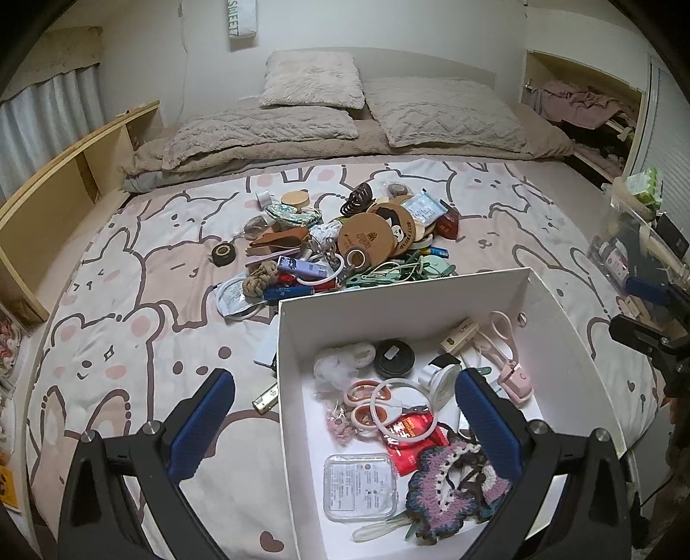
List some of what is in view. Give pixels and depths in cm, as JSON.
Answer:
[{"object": "bed", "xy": [130, 345], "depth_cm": 33.5}]

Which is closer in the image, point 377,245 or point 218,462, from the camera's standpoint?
point 218,462

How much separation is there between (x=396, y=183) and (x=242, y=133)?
0.534m

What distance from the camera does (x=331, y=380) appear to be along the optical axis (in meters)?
0.275

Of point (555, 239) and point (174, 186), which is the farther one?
point (174, 186)

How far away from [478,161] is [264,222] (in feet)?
2.580

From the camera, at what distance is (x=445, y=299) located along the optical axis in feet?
0.949

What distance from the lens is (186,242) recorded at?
1.693ft

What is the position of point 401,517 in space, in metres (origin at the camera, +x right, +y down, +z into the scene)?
(0.061, 0.229, 0.197)

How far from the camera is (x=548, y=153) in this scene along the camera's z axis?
2.724 feet

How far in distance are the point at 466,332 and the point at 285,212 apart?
16.61 inches

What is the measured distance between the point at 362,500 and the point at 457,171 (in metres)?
0.857

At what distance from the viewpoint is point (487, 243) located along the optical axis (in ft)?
1.651

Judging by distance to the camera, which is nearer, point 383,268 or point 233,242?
point 383,268

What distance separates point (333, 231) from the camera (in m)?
0.468

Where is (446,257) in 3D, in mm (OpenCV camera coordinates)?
(195, -72, 472)

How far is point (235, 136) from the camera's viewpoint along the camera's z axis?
69.7 cm

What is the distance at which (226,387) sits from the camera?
0.324ft
